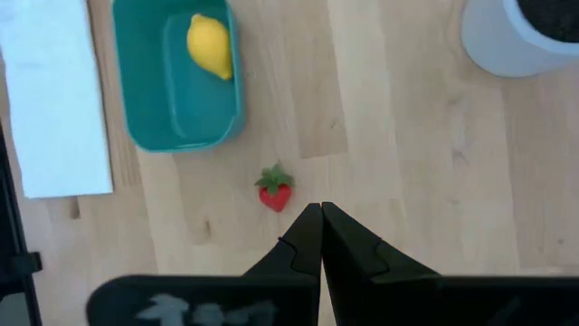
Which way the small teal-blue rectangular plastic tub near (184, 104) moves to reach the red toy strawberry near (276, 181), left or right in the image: right.
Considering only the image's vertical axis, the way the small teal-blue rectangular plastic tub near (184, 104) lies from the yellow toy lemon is down.
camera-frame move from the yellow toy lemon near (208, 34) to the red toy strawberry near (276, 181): 0.060 meters to the right, 0.132 meters down and 0.025 meters forward
